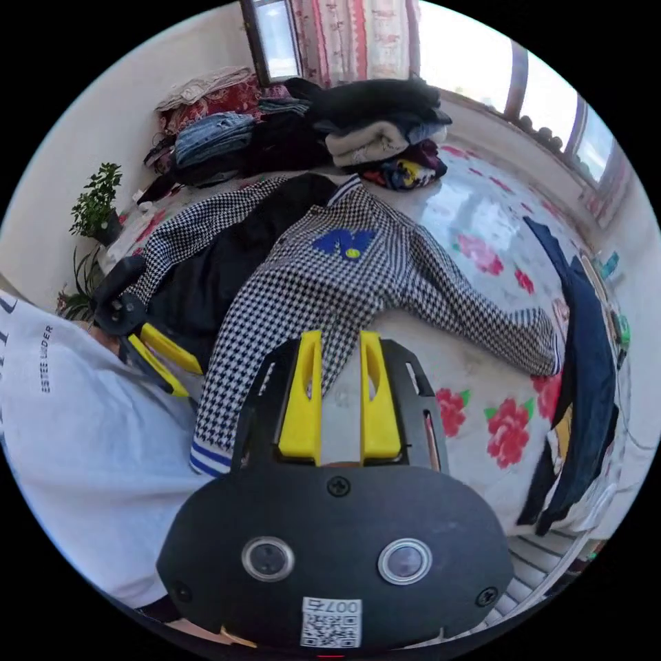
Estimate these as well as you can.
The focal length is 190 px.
Operator: In this picture, how far from the camera is the point at x=215, y=328? Measure in millimetres. A rough figure will do.
Robot: ~283 mm
Operator: In this picture, how far from the camera is the point at x=220, y=281? Measure in millimetres. A rough figure will do.
Robot: ~313 mm
Operator: In this picture, how far from the camera is the point at x=339, y=309? Measure in millimetres. A rough figure will do.
Robot: ~264 mm
Operator: In this picture, how far from the camera is the point at x=242, y=186? Measure in millimetres. A rough figure will do.
Robot: ~493 mm
Operator: In this picture, how far from the camera is the point at x=480, y=443? Measure in millimetres. A rough figure will do.
Robot: ~222 mm
Operator: In this picture, how far from the camera is the point at x=325, y=442? Measure in millimetres. A rough figure will do.
Robot: ~241 mm
Operator: Find the distance between the point at x=282, y=321 and the camera. Measure in millimetres. A rough figure will do.
Robot: ~252 mm
Operator: Can you estimate how far the point at x=282, y=321 is from the point at x=480, y=443? Measure in millimetres. A rough figure will do.
Robot: ~356 mm
